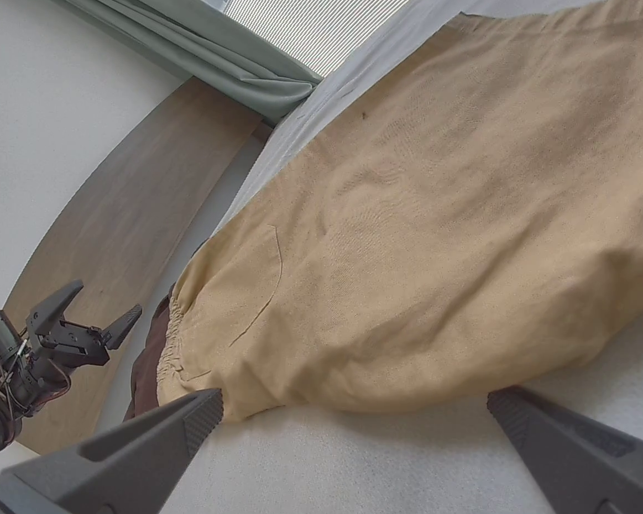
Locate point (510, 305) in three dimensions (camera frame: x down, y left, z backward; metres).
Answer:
(0.014, -0.052, -0.069)

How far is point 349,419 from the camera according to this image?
0.12 metres

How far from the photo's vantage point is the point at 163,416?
69 millimetres

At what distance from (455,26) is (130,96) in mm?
1288

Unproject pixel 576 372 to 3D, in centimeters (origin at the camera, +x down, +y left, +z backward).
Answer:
(3.3, -7.0, -5.8)

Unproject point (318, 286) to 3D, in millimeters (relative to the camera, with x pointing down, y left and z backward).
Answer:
(15, 2, -145)

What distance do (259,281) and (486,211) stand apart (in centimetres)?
20.3

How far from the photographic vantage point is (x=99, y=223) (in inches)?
31.40

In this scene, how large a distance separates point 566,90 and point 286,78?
3.988 feet

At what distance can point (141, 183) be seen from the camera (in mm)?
906

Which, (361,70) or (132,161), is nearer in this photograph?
(361,70)

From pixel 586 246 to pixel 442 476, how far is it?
82 millimetres

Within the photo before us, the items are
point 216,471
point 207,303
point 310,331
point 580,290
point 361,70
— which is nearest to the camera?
point 580,290

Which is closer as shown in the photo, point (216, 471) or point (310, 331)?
point (310, 331)

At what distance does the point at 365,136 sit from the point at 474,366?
216 millimetres

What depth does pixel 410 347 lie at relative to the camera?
0.09 m

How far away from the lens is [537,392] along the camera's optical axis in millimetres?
64

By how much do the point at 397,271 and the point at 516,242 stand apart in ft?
0.16

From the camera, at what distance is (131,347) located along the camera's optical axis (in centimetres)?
75.7

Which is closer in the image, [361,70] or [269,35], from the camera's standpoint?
[361,70]

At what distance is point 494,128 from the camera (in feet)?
0.37

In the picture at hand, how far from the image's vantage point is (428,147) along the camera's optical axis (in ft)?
0.51

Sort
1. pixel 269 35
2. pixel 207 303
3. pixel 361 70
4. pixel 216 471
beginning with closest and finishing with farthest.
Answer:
1. pixel 216 471
2. pixel 207 303
3. pixel 361 70
4. pixel 269 35
